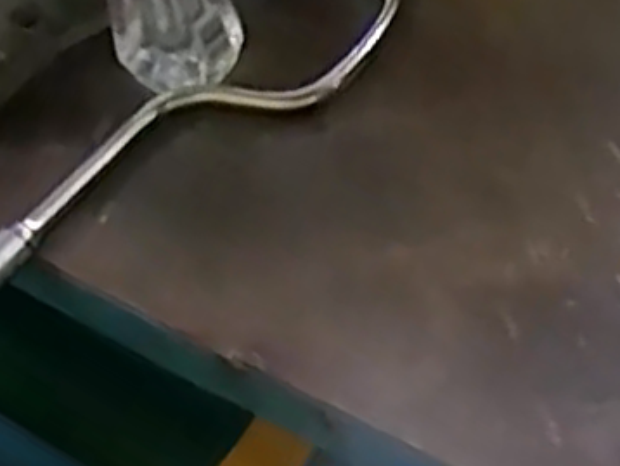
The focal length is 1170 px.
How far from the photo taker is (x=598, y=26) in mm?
639

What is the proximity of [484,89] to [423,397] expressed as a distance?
19.7 centimetres

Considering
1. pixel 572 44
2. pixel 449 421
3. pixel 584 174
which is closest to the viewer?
pixel 449 421

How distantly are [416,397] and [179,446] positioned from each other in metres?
1.125

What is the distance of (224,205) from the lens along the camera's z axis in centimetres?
58.5

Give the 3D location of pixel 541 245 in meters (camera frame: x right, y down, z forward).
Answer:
(0.107, 0.006, 0.537)

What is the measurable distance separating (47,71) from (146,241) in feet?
0.452

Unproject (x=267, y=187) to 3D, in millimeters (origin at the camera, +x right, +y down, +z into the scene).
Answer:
(-21, -23, 588)

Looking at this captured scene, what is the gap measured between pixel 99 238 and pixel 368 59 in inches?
6.97

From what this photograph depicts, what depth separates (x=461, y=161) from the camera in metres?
0.576

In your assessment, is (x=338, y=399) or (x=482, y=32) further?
(x=482, y=32)

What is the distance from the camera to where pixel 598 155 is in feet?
1.882

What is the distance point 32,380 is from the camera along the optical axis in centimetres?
148.8

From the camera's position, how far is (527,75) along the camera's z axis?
0.617 metres

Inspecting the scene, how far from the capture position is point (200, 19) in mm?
624

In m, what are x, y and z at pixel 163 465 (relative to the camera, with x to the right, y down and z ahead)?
(-0.192, 0.306, 1.571)

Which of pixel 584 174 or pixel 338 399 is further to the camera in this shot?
pixel 584 174

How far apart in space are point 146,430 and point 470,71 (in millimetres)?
1038

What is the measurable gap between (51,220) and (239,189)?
0.307 ft

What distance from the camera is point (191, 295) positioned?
0.546 meters

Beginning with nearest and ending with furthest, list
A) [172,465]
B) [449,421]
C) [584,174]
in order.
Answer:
[449,421] < [584,174] < [172,465]

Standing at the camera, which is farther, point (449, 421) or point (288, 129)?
point (288, 129)

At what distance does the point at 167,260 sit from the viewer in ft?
1.854
